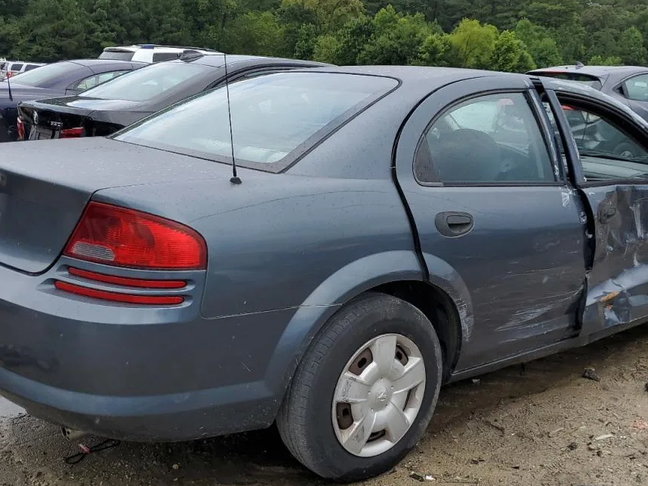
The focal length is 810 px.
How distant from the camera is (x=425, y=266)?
293 centimetres

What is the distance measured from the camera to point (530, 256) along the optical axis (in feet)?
10.9

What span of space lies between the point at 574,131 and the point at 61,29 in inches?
2861

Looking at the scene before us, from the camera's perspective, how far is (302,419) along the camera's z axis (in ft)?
8.86

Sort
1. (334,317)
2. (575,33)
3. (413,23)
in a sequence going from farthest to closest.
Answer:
(575,33)
(413,23)
(334,317)

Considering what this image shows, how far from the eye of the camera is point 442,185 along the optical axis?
3.10 m

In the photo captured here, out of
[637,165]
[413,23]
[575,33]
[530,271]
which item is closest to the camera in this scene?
[530,271]

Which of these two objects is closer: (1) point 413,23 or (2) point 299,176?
(2) point 299,176

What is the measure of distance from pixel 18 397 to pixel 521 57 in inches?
1903

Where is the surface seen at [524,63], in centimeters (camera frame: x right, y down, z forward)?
(1204, -1077, 4823)

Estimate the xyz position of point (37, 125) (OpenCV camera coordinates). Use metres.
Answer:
(-2.24, -0.92, 6.44)

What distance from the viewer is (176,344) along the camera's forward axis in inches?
95.0

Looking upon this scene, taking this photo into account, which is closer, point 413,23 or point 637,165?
point 637,165

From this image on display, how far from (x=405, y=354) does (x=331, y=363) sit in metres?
0.40

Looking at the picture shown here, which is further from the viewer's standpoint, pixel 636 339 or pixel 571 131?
pixel 636 339

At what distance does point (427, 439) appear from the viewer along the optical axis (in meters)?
3.36

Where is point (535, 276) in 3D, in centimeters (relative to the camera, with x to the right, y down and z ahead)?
(89, 14, 335)

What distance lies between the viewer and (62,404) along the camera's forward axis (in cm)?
245

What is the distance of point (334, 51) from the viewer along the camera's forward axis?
173ft

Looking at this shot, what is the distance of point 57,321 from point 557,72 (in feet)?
28.9

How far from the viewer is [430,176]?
308cm

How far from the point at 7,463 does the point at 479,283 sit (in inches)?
75.8

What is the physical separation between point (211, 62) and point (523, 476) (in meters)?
5.35
